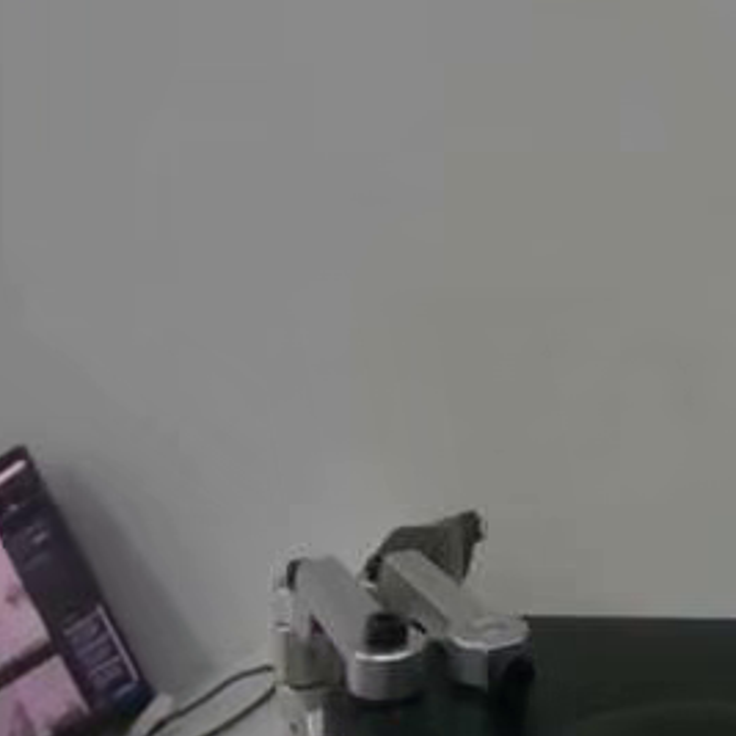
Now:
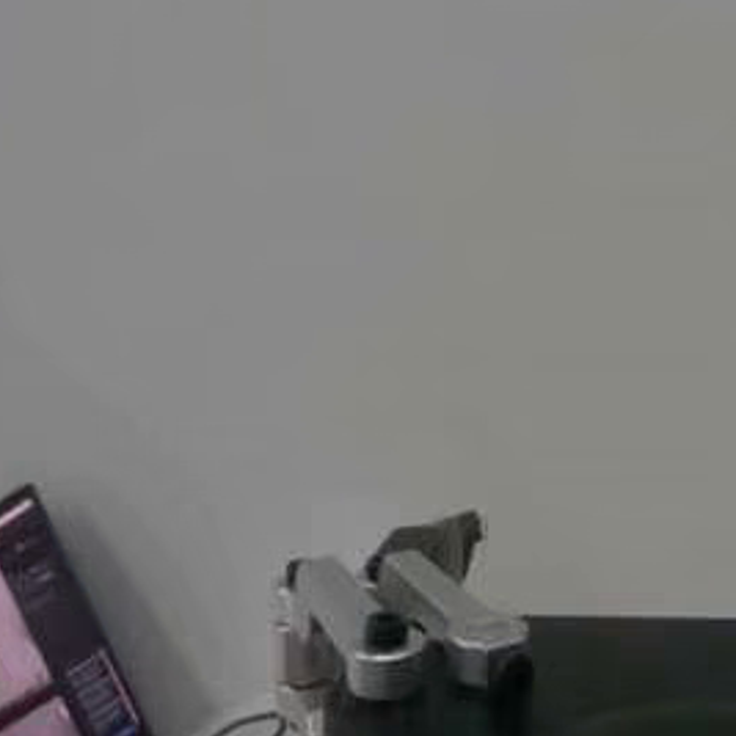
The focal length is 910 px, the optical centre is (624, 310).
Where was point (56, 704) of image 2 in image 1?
[55, 662]
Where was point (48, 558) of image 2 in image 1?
[43, 517]
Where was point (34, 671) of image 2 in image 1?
[32, 630]
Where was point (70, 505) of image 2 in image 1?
[63, 465]
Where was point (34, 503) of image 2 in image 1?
[27, 463]
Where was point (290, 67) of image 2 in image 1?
[277, 19]
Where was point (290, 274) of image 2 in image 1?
[281, 230]
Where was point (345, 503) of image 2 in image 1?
[340, 460]
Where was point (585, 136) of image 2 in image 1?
[577, 87]
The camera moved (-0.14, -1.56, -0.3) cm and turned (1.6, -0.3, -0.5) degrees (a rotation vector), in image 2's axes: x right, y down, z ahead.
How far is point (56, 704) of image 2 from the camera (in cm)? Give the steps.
Same point in image 1: (55, 662)
Lens distortion: too large to triangulate
Estimated depth ≈ 71.5 cm
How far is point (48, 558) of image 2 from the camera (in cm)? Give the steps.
Same point in image 1: (43, 517)
Lens distortion: too large to triangulate
Estimated depth ≈ 71.1 cm
